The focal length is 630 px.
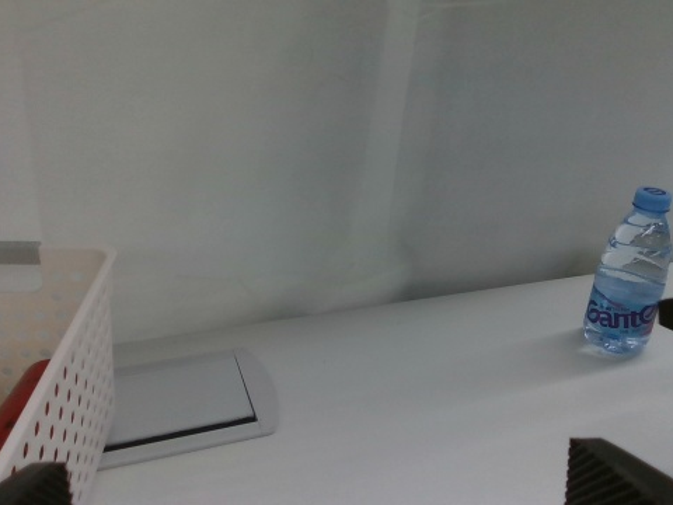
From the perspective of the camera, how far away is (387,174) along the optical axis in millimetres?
613

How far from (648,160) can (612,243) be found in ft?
0.68

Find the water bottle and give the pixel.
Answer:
[627,274]

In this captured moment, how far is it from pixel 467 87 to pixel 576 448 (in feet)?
1.72

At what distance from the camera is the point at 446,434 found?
0.49m

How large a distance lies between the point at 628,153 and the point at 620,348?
0.26 m

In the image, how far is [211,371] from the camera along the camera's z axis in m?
0.56

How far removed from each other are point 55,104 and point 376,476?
1.192ft

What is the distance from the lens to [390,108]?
57.7cm

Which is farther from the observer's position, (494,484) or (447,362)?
(447,362)

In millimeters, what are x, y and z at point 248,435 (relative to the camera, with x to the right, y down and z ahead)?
(-68, 142, 492)

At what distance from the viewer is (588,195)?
0.72 metres

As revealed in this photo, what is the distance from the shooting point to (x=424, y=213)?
655 millimetres

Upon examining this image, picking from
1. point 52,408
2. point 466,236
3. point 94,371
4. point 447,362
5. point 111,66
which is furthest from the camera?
point 466,236

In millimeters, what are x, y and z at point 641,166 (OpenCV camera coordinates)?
(352, -100, 729)

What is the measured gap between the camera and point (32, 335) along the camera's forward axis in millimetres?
484

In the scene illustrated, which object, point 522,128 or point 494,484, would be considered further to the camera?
point 522,128

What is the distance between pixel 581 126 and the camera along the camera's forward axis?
0.67 m

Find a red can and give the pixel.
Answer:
(0, 424)
